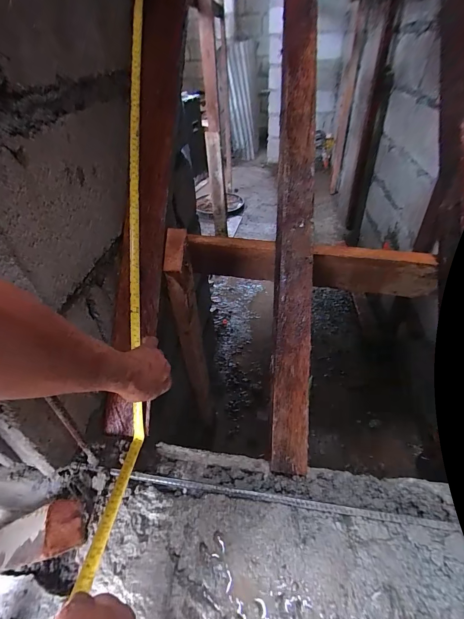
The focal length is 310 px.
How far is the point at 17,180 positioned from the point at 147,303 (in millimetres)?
275

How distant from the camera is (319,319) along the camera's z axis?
1.82 meters

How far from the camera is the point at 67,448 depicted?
0.46m

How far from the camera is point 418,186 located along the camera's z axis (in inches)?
59.18

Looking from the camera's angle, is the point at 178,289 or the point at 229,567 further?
the point at 178,289

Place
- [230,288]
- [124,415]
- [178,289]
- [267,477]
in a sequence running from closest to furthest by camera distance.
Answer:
1. [267,477]
2. [124,415]
3. [178,289]
4. [230,288]

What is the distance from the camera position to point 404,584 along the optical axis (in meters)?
0.38

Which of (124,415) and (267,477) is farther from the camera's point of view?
(124,415)

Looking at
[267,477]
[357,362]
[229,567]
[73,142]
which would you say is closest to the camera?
[229,567]

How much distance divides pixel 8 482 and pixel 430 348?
1479 millimetres

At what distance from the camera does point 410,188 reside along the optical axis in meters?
1.56

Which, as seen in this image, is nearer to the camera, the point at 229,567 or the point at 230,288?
the point at 229,567

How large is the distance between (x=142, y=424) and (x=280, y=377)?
0.26 m

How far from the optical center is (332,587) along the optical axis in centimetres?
37.6

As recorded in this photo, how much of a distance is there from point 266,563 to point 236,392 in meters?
1.00

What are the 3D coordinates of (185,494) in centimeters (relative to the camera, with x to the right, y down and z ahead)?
(-7.1, 28.1, 46.8)

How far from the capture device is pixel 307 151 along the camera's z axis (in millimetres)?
560

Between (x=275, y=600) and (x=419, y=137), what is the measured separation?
1.89m

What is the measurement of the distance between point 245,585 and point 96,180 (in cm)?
60.2

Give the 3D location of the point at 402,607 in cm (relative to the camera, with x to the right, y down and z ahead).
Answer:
(20.0, 34.8, 36.1)

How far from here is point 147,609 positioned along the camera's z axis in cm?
35.7

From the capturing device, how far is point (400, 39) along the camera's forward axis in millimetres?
1969

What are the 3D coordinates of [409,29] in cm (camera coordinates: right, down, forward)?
(106.4, -168.1, 185.0)
